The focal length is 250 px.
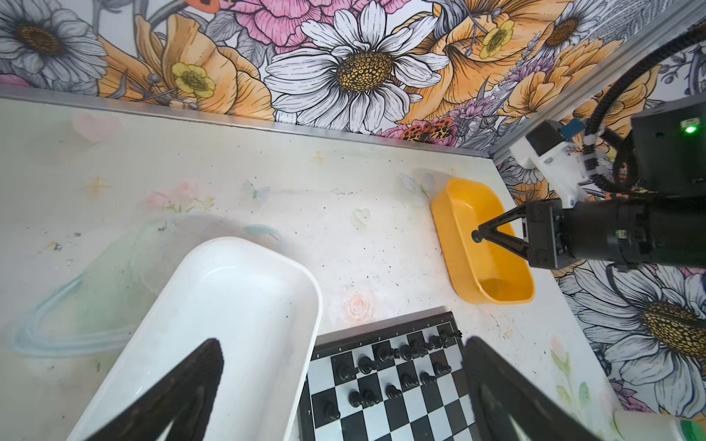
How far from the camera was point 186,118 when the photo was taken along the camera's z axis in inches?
16.90

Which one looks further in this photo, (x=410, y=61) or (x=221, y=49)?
(x=410, y=61)

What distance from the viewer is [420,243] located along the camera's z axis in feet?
1.641

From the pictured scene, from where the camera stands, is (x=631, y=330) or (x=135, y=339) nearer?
(x=135, y=339)

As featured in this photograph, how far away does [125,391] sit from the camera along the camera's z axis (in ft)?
0.788

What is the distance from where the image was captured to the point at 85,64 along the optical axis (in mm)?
354

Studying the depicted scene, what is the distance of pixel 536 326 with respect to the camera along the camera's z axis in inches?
20.76

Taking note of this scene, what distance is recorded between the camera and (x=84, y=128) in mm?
348

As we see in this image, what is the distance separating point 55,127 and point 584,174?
0.647 meters

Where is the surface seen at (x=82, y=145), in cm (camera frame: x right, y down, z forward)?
(-35.5, -8.4, 33.6)

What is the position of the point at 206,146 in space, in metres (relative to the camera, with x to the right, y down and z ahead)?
(-0.227, -0.101, 0.408)

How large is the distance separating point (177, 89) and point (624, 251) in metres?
0.604

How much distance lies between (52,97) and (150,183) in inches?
7.33

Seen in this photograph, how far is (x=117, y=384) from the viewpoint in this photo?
218 mm

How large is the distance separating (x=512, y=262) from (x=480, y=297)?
0.154 meters

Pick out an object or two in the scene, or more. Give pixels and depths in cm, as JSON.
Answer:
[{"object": "single black chessman", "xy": [477, 235], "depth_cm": 35.4}]

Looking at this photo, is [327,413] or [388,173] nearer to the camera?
[327,413]

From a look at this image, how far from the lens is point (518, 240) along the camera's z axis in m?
0.297
